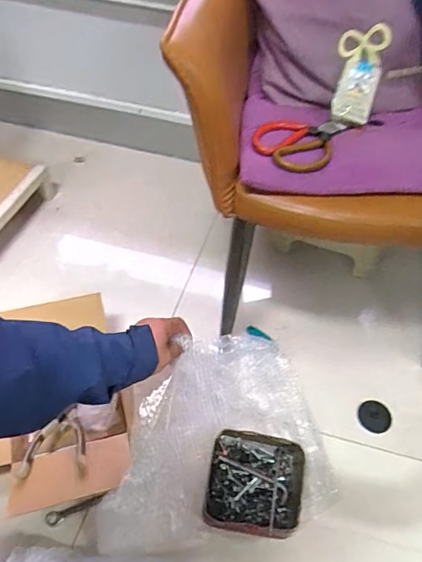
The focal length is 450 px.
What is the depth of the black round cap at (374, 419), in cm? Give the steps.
Opposite edges: (357, 417), (391, 417)
Real size parallel to the image plane ≈ 6.8 cm
Apparent size = 391 − 357 = 34 px
Distance from the camera = focal length × real size / apparent size = 450 × 6.8 / 34 = 90.0 cm
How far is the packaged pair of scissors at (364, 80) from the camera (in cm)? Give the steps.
Opposite edges: (377, 23), (348, 125)
Real size parallel to the image plane ≈ 15.5 cm
Apparent size = √((377 − 348)² + (125 − 23)²) = 106 px
Distance from the camera = focal length × real size / apparent size = 450 × 15.5 / 106 = 65.8 cm
